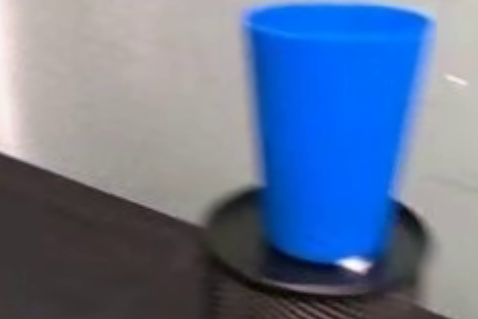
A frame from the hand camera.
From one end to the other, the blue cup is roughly 9 cm.
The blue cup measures 5 cm across.
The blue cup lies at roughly 25 cm from the camera.
